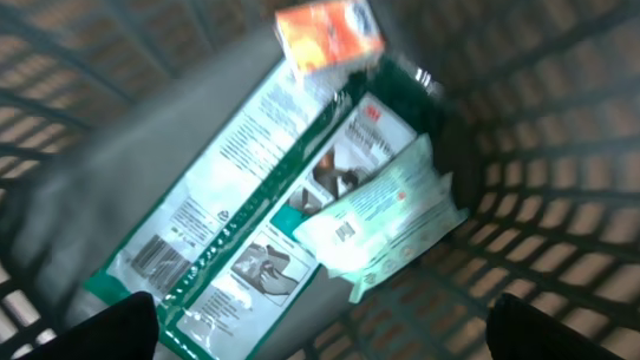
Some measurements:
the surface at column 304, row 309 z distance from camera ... 308 mm
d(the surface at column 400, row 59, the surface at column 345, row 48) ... 58 mm
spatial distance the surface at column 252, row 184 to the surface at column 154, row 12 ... 139 mm
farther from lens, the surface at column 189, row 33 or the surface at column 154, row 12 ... The surface at column 189, row 33
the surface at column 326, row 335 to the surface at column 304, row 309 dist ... 28 mm
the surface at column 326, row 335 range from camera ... 291 mm
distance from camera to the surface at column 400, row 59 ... 322 mm
